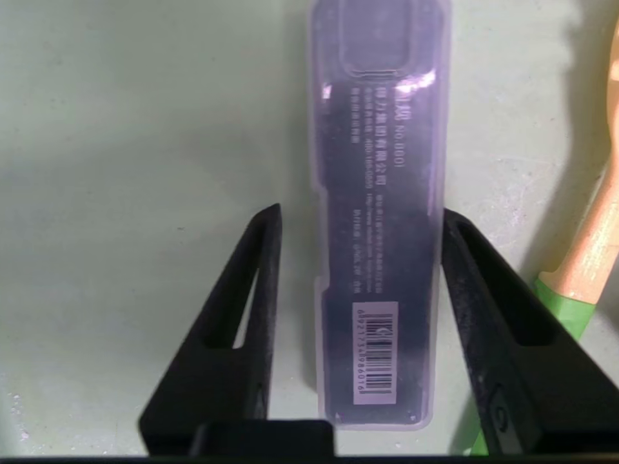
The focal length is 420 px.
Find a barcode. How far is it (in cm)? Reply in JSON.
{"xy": [373, 316], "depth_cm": 11.7}
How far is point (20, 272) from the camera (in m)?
0.13
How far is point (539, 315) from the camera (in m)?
0.09
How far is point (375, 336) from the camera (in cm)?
11.9
